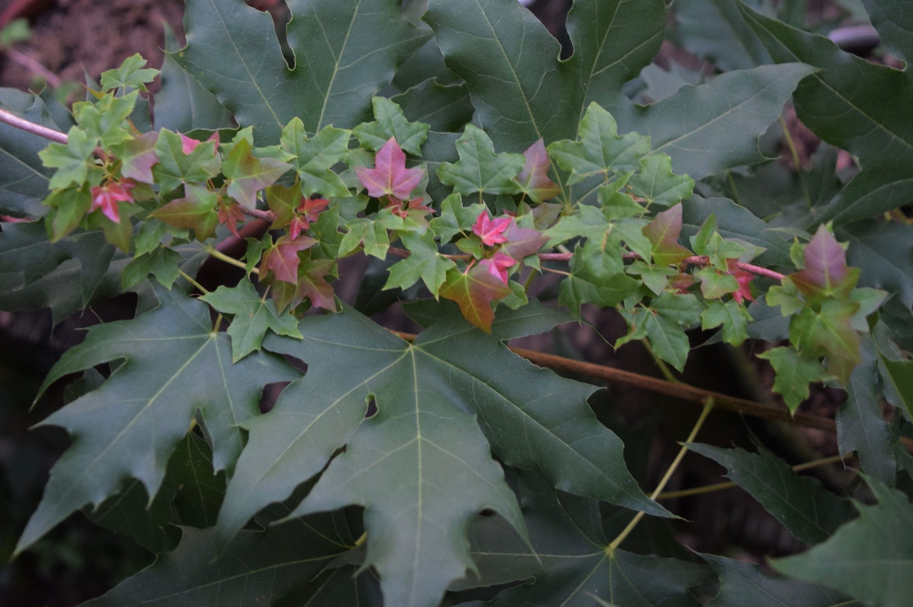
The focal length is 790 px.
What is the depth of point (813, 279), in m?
0.322
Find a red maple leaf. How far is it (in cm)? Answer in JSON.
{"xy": [390, 173], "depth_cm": 37.1}
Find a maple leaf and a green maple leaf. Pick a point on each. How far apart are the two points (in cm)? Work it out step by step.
Maple leaf: at (249, 317), depth ≈ 37.8 cm
Green maple leaf: at (148, 405), depth ≈ 35.7 cm
Offset across the image ≈ 5.6 cm
Depth offset = 37.8 - 35.7 = 2.1 cm
Distance = √(offset across the image² + depth offset²) = √(5.6² + 2.1²) = 6.0 cm
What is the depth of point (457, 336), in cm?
39.6
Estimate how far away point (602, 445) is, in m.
0.367
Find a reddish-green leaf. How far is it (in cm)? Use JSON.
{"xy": [825, 269], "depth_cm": 32.0}
